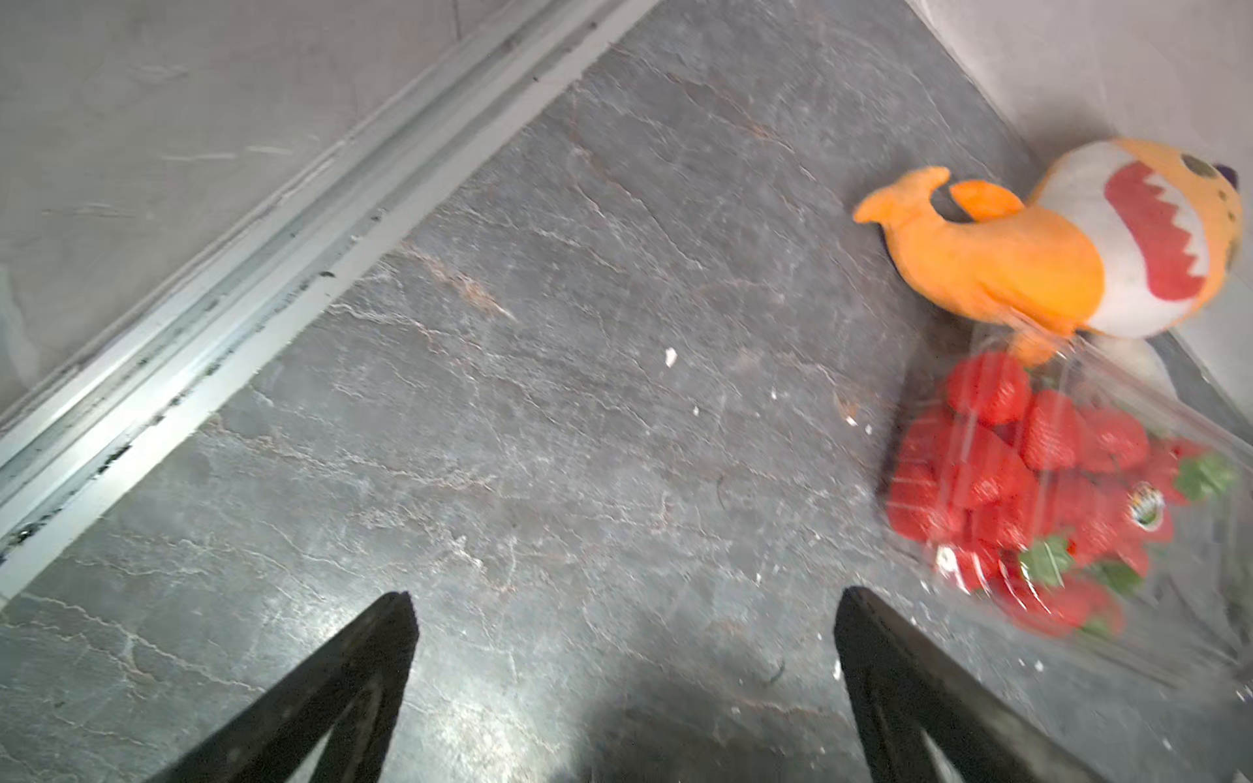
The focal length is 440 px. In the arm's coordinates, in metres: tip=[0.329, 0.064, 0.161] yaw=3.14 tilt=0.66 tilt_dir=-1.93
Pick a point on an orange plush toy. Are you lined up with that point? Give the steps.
Orange plush toy: at (1111, 256)
Spot straight below the gripper: (555, 514)
Gap right in the picture ~ 0.309 m
Gap up in the picture ~ 0.132 m
Picture right, in the arm's axes = (cos(yaw), sin(yaw)) = (cos(3.14), sin(3.14)) = (-1.000, 0.002)
Picture up, in the arm's axes = (-sin(yaw), cos(yaw)) = (-0.002, -1.000)
Move = gap right * picture right + gap up * picture up = 0.309 * (-1.000, 0.002) + 0.132 * (-0.002, -1.000) = (-0.309, -0.131) m
New position = tip + move = (0.329, 0.064) + (-0.309, -0.131) = (0.020, -0.067) m
Length of the move = sqrt((-0.309)**2 + (-0.131)**2) = 0.336 m
Lined up (within 0.02 m)? 0.336 >= 0.02, so no
